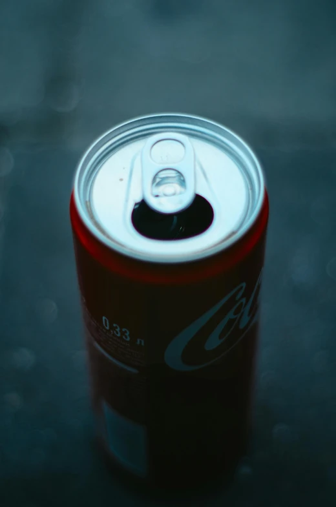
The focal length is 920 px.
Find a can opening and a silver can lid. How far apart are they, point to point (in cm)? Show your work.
Can opening: pixel (173, 221), depth ≈ 27.2 cm
Silver can lid: pixel (168, 185), depth ≈ 27.1 cm
Gap across the image ≈ 1.1 cm
Depth gap = 27.2 − 27.1 = 0.1 cm
Total distance = √(gap across the image² + depth gap²) = √(1.1² + 0.1²) = 1.1 cm
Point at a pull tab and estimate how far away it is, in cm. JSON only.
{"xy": [168, 172], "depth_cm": 27.3}
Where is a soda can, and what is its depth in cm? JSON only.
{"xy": [171, 292], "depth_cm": 25.5}
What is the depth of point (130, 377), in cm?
29.0
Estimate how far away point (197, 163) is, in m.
0.276
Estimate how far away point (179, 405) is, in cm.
29.8
